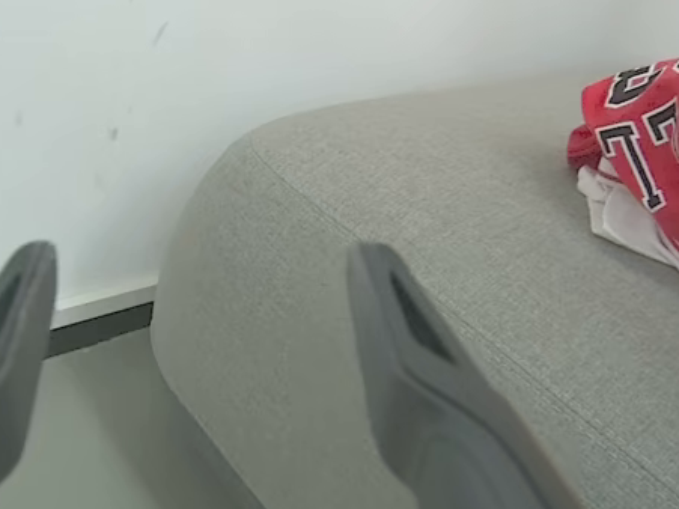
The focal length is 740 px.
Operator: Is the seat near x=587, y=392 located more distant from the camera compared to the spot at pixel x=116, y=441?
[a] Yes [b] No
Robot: b
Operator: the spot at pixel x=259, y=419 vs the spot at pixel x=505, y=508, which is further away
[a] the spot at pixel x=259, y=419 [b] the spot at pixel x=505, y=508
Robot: a
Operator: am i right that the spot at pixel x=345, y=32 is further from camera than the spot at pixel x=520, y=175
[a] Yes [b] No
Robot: a
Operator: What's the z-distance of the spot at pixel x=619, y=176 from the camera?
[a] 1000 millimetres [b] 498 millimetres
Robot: b
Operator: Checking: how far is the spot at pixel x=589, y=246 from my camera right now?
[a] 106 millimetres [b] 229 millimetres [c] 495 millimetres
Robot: c
